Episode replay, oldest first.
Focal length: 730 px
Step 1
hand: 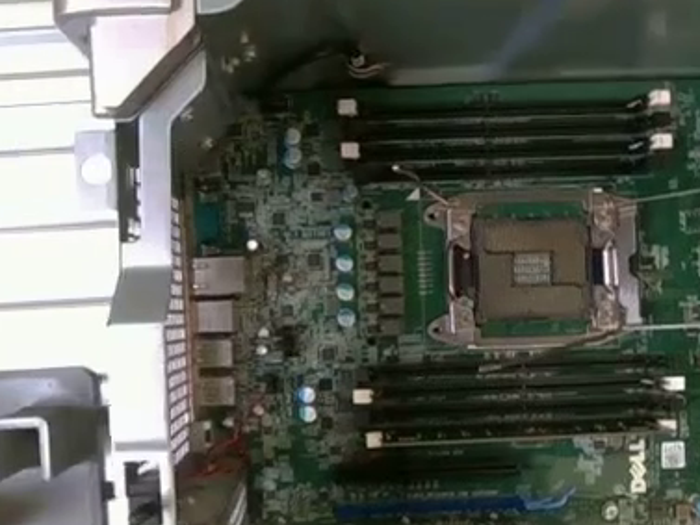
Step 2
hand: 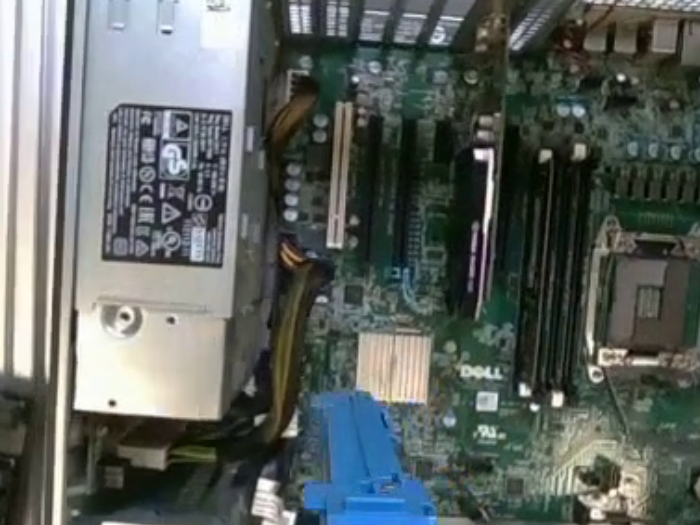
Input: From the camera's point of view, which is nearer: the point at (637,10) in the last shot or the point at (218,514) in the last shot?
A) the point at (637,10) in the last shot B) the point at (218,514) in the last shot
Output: B
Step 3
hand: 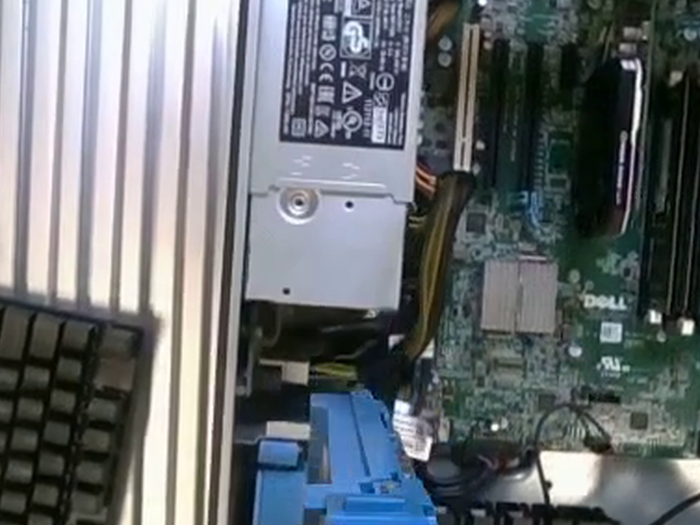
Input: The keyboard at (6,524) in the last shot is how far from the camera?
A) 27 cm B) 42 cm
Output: B
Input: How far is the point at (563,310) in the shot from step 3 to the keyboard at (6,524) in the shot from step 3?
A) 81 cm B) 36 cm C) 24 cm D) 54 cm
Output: B
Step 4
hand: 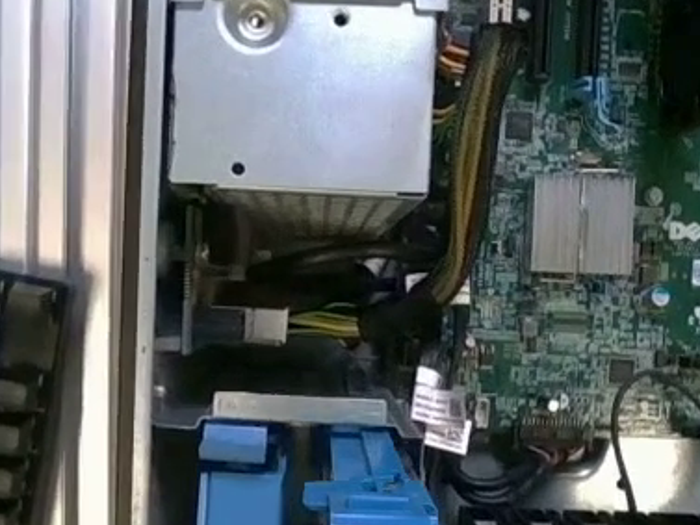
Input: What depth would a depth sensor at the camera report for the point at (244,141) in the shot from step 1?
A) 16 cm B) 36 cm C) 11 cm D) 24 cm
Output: B
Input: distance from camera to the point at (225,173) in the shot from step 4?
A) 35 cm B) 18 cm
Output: B
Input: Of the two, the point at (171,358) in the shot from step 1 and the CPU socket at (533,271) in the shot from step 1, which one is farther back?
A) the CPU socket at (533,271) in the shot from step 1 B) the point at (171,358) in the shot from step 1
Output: A
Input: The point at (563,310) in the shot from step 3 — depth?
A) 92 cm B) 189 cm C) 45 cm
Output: C
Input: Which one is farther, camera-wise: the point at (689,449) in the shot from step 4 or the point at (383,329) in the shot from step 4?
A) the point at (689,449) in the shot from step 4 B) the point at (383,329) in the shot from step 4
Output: A
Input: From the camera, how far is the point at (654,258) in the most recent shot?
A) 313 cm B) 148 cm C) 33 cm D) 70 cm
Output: C
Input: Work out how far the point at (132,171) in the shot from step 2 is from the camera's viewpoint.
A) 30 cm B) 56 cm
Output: A
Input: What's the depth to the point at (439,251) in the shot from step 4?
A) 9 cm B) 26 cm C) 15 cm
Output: B
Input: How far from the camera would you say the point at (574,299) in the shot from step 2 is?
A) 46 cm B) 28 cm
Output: A
